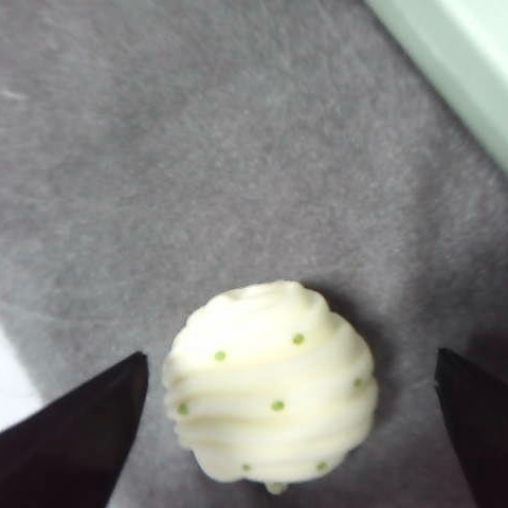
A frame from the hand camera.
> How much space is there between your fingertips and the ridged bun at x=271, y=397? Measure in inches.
0.5in in a straight line.
